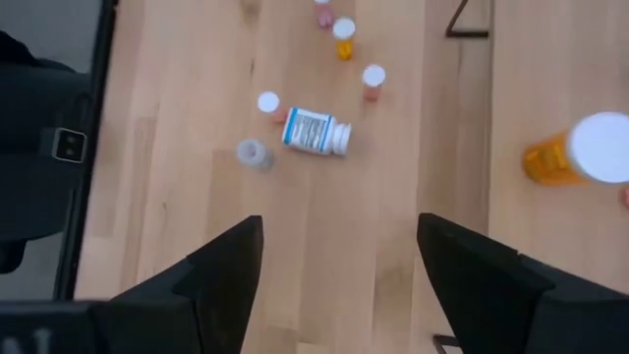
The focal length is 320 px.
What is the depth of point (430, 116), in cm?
41.9
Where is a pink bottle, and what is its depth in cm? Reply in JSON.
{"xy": [324, 23], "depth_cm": 44.8}
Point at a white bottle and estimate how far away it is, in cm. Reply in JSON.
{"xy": [317, 136], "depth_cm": 39.5}
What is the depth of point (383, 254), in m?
0.406
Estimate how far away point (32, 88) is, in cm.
48.0
